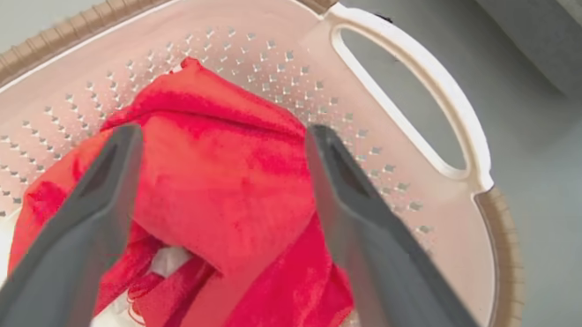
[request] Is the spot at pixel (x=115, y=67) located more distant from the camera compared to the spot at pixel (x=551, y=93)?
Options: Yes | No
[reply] No
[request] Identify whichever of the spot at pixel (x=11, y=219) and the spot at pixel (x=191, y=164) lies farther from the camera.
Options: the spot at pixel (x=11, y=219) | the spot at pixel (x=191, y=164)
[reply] the spot at pixel (x=11, y=219)
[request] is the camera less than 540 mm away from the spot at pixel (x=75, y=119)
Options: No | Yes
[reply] Yes
